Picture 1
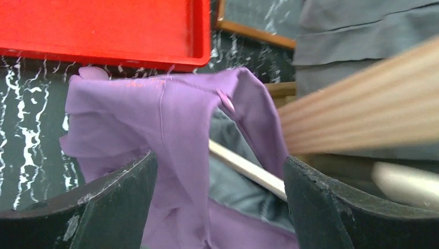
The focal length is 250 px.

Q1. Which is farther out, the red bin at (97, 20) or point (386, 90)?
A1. the red bin at (97, 20)

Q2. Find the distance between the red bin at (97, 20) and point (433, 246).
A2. 562 mm

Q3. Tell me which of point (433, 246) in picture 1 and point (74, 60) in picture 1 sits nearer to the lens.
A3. point (433, 246) in picture 1

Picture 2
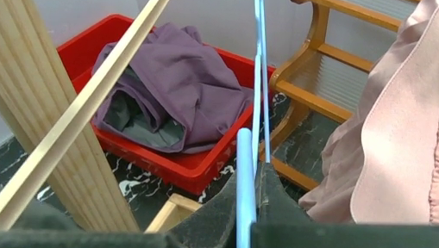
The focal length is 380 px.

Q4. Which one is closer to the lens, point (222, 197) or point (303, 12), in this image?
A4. point (222, 197)

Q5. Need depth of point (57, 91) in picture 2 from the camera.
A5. 273 mm

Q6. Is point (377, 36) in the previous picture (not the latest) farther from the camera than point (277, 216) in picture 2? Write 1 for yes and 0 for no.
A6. 1

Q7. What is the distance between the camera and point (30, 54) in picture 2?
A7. 246 mm

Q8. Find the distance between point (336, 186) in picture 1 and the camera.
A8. 91 mm

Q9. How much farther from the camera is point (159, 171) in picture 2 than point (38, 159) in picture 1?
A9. 205 mm

